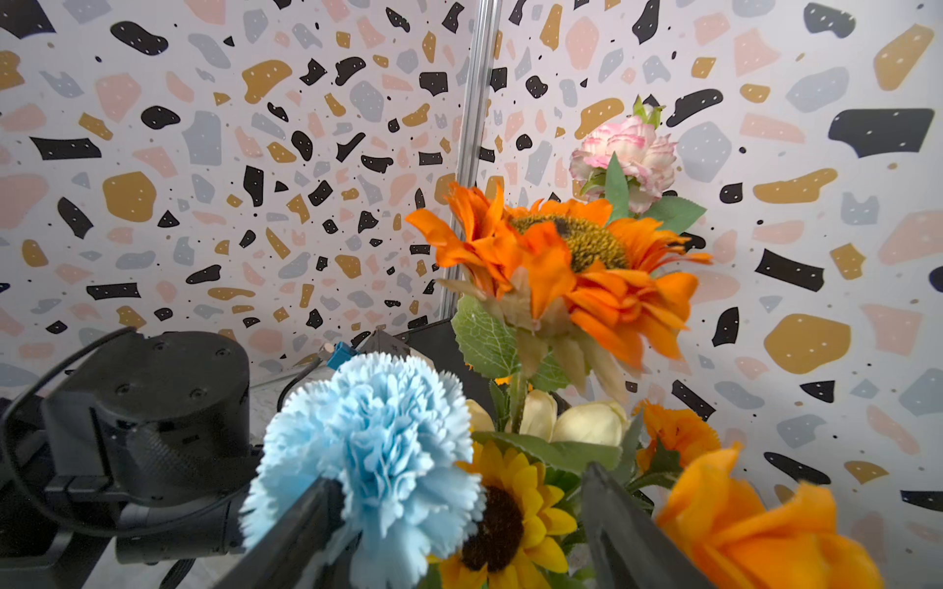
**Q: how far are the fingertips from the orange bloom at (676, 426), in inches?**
8.2

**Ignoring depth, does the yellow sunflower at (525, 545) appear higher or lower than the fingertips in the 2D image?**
lower

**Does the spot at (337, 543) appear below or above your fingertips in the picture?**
below

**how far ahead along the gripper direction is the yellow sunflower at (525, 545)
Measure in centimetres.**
2.2

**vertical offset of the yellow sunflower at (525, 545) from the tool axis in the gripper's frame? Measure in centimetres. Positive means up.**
-7.2

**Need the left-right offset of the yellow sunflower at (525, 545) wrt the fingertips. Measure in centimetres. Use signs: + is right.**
2.6

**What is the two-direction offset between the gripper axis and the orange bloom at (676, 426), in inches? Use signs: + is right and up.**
(5.9, -3.8)

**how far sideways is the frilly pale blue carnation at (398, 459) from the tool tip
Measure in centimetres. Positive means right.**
-1.8

